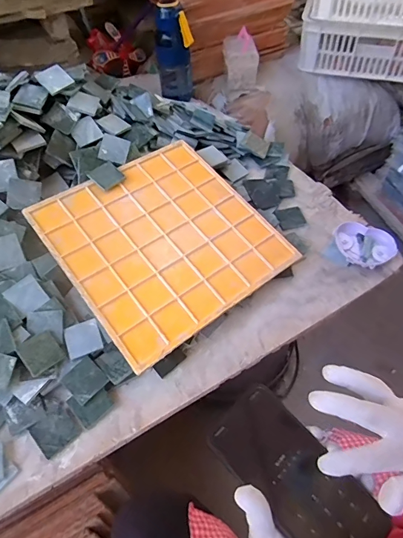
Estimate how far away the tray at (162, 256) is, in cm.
61.4
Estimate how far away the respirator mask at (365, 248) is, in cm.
64.6
